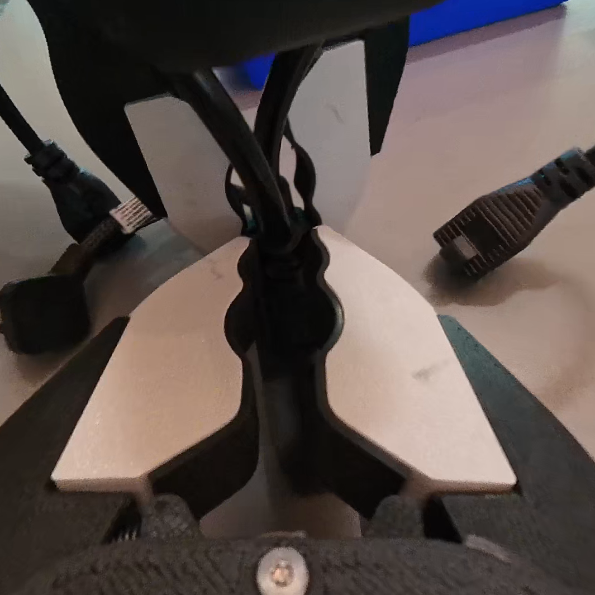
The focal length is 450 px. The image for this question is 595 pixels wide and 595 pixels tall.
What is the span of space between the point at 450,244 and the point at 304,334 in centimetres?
8.3

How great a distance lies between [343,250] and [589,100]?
259mm

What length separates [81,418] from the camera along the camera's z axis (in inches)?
2.85

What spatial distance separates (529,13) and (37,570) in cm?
44.8

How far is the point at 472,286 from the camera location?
0.21 m

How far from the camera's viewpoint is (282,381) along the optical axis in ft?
0.63

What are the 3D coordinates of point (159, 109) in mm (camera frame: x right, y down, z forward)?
(-39, -53, 121)

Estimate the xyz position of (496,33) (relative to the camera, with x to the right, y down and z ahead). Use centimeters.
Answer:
(15.4, -20.6, 33.9)

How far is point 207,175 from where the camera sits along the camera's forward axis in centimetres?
13.9

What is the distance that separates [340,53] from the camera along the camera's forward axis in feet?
0.41

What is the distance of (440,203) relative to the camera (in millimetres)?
241

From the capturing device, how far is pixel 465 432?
0.240 feet

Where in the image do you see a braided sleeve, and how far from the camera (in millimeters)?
[100, 237], 221 millimeters

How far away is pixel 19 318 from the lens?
0.19m
